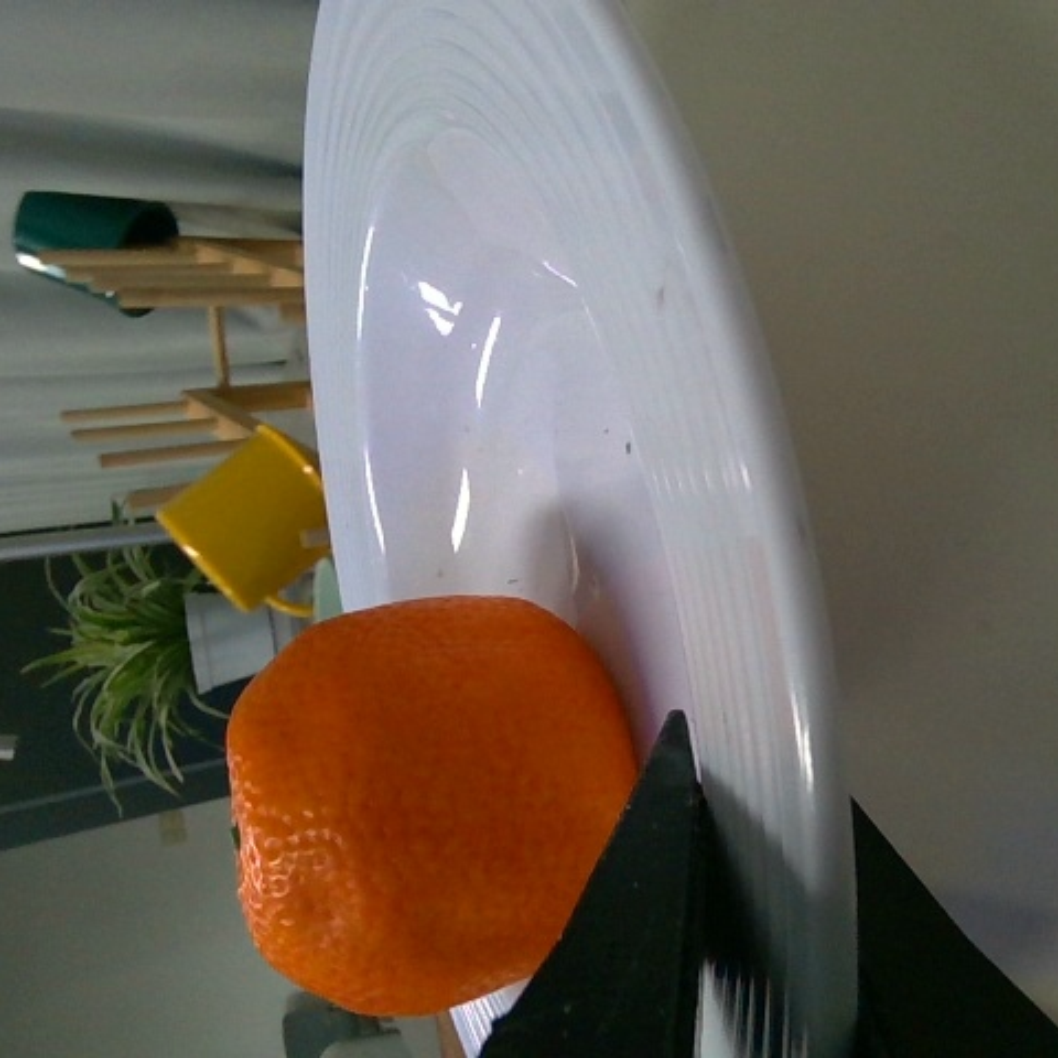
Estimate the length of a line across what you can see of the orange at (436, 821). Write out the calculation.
Physical span ≈ 6.5 cm
Endpoints: (418, 599), (451, 1003)
Span in pixels = √((451 - 418)² + (1003 - 599)²) = 405 px
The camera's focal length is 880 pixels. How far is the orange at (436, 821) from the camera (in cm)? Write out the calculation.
Distance from the camera = focal length · physical span / span in pixels = 880 · 6.5 / 405 = 14.1 cm
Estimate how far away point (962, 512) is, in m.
0.111
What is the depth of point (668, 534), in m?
0.080
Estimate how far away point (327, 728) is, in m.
0.128
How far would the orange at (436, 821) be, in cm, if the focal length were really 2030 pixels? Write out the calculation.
Distance from the camera = focal length · physical span / span in pixels = 2030 · 6.5 / 405 = 32.6 cm
